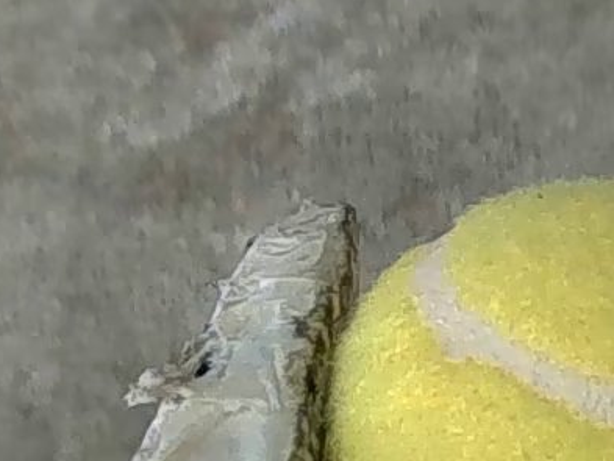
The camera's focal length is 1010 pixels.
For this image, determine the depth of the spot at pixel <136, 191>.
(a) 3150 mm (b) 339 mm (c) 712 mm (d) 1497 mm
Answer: c
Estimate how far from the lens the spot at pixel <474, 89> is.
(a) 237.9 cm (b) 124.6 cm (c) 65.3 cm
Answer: c
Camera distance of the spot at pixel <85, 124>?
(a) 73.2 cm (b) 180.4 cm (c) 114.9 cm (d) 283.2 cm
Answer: a
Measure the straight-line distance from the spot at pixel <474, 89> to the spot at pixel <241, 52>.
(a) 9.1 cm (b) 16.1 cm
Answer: b
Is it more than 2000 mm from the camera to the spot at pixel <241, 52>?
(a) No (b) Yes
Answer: a
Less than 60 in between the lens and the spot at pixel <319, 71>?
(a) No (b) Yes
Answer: b
